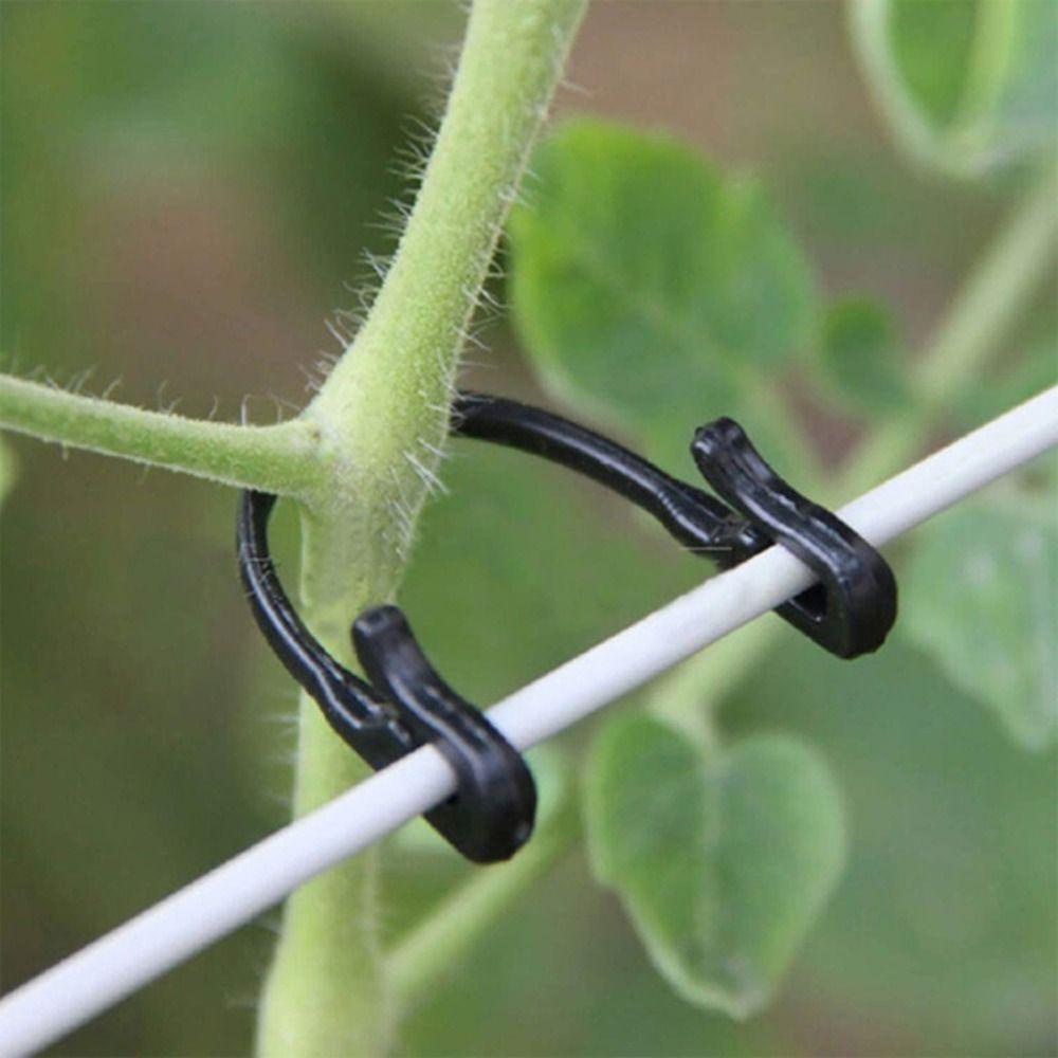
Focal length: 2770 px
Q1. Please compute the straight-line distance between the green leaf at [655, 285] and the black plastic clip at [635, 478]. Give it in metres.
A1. Approximately 0.082 m.

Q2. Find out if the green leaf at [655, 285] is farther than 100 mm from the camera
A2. Yes.

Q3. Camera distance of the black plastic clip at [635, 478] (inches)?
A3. Approximately 7.7 in.

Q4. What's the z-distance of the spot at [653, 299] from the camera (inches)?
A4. Approximately 10.8 in.

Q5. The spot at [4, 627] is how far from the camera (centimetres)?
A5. Approximately 35.6 cm.

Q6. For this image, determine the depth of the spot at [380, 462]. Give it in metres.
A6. Approximately 0.191 m.

